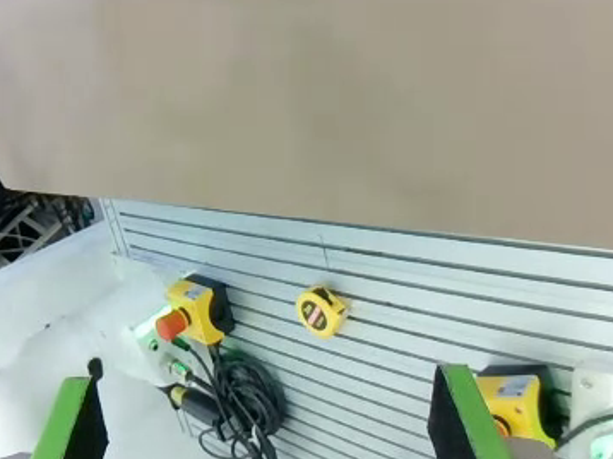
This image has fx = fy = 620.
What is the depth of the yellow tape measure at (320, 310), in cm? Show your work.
True span ≈ 5.9 cm
Opposite edges: (300, 295), (339, 326)
Apparent span = √((339 - 300)² + (326 - 295)²) = 50 px
Distance = focal length × true span / apparent span = 620 × 5.9 / 50 = 73.2 cm
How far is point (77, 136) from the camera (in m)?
0.712
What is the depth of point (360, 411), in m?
0.771
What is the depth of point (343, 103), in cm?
40.8
